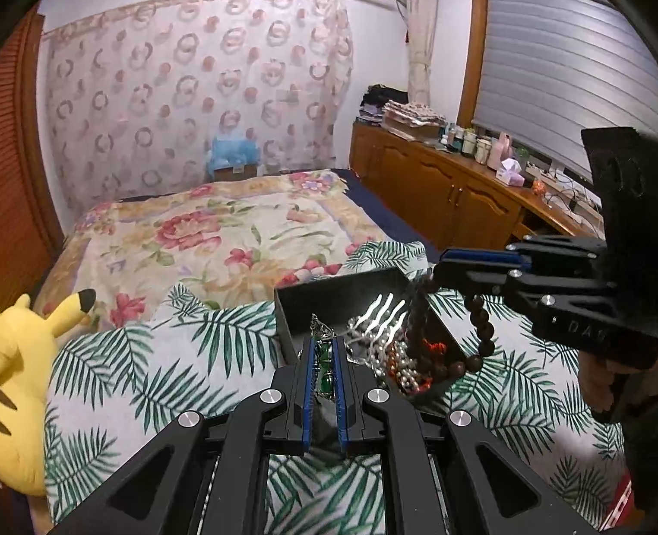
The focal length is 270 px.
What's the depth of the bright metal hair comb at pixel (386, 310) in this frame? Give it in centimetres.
25.7 cm or so.
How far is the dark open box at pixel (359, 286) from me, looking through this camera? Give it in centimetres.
Roughly 25.5 cm from the viewpoint.
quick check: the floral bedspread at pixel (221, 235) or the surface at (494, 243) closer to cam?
It's the floral bedspread at pixel (221, 235).
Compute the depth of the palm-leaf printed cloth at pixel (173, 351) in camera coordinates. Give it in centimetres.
The depth is 21.8 cm.
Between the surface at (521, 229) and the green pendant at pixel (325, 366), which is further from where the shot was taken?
The surface at (521, 229) lies farther out.
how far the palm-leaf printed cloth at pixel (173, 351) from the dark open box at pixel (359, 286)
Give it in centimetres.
Straight line: 19.5 cm.
